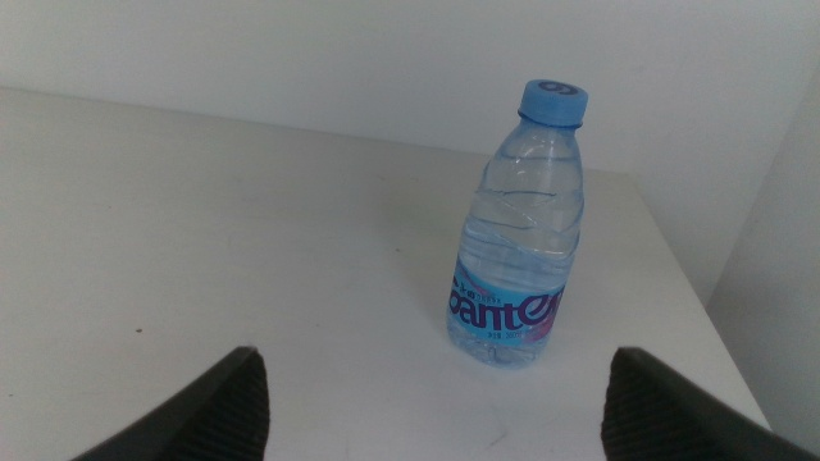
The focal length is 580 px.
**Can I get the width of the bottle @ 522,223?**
5.9 centimeters.

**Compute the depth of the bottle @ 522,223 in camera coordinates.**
29.8 centimeters.

